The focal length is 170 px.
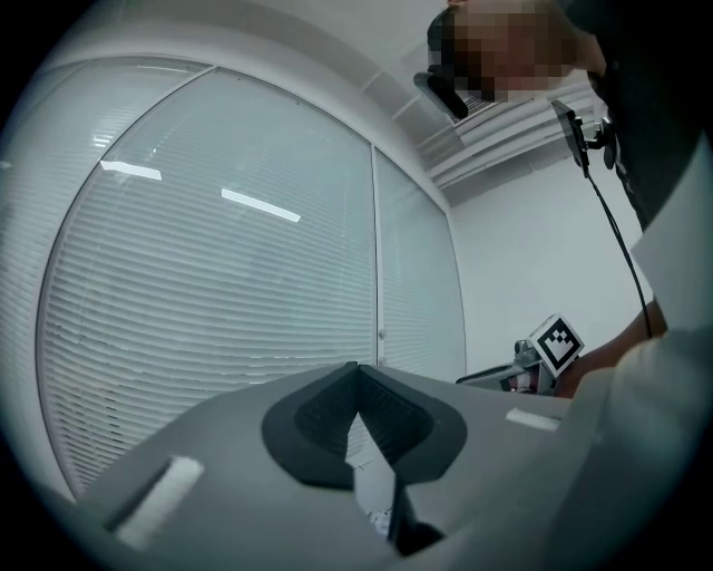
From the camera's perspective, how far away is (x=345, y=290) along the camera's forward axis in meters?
0.612

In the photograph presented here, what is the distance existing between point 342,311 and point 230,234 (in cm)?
42.6

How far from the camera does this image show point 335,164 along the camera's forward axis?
0.724 meters

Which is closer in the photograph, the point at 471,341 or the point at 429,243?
the point at 429,243

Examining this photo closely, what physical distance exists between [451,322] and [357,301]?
914 millimetres

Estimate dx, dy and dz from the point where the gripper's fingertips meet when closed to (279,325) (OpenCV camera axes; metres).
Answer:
(-0.224, 0.063, 0.327)

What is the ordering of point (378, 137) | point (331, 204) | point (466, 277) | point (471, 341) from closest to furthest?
point (331, 204) < point (378, 137) < point (471, 341) < point (466, 277)

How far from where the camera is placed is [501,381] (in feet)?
0.558

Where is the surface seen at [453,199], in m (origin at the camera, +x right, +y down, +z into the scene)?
(1.273, -1.103, 1.883)

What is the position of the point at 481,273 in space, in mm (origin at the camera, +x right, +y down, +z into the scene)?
(1217, -93, 1412)

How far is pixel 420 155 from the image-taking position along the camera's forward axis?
1.684 meters

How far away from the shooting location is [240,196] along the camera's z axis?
16.56 inches

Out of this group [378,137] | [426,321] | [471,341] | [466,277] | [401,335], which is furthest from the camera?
[466,277]

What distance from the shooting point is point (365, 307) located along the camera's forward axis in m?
0.656

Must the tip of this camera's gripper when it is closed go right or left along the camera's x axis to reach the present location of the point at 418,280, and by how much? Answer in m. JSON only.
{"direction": "right", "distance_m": 0.350}

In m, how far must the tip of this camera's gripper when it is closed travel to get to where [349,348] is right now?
0.491

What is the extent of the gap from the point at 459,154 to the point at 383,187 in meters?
1.281

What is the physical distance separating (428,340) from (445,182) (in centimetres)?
180.1

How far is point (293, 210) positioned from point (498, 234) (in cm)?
188.1

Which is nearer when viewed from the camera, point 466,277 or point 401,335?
point 401,335

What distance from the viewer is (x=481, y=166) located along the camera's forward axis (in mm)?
1363

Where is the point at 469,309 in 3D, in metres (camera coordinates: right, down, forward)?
(1.068, 0.247, 1.405)

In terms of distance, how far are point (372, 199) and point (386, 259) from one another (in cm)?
34.7

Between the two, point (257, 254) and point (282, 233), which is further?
point (282, 233)

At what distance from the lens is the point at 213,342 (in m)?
0.319

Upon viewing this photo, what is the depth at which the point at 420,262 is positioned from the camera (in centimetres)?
100.5

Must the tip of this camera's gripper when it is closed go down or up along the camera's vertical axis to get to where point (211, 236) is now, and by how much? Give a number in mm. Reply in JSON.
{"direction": "up", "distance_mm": 177}
